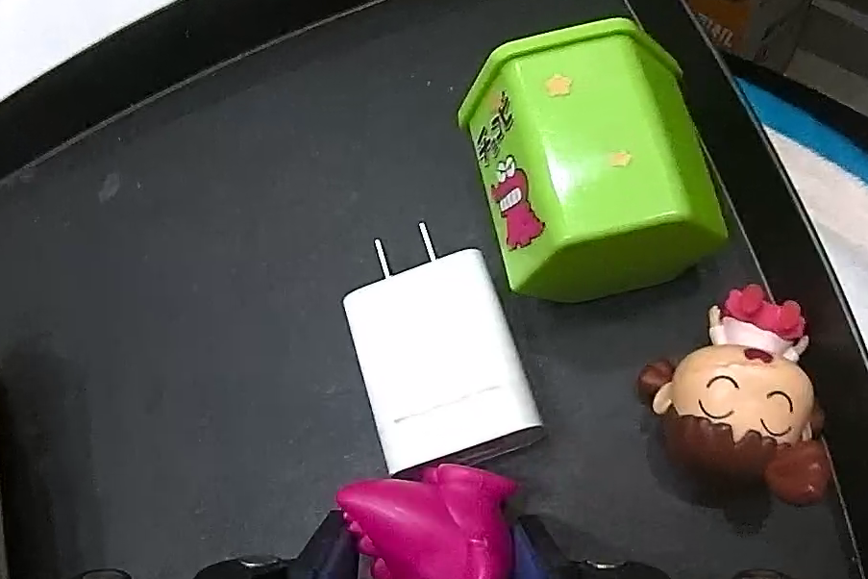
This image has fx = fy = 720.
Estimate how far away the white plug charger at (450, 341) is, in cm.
16.4
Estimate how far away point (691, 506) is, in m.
0.154
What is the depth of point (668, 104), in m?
0.141
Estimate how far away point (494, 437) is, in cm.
15.1
